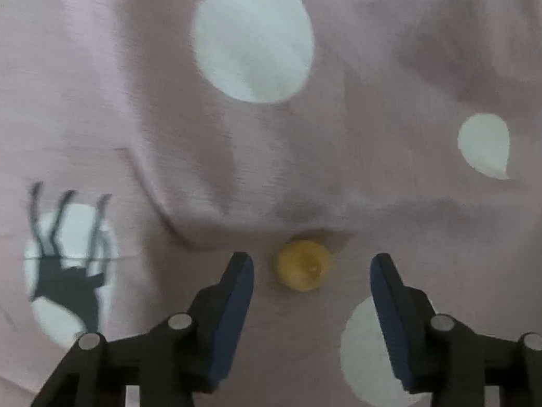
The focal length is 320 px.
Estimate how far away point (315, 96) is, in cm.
16.2
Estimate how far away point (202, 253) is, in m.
0.15
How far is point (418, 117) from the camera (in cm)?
20.4
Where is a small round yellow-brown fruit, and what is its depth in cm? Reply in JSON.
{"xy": [303, 262], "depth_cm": 14.6}
